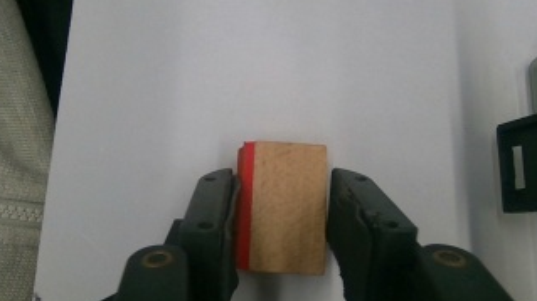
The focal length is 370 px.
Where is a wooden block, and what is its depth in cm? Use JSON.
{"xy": [280, 239], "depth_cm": 9.6}
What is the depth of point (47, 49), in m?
0.199
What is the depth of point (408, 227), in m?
0.068
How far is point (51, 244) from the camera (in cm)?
11.3
